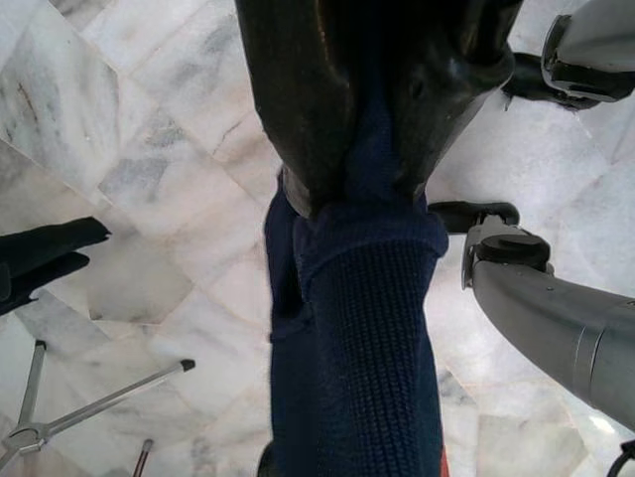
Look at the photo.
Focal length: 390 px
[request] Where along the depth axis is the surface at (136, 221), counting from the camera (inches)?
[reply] Approximately 35 inches.
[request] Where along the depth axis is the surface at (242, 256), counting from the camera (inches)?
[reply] Approximately 34 inches.
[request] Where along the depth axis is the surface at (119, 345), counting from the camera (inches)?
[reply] Approximately 39 inches.
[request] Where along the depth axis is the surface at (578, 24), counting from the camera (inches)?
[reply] Approximately 14 inches.
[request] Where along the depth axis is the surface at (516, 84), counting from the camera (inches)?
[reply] Approximately 25 inches.
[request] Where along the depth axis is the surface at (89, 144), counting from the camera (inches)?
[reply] Approximately 33 inches.
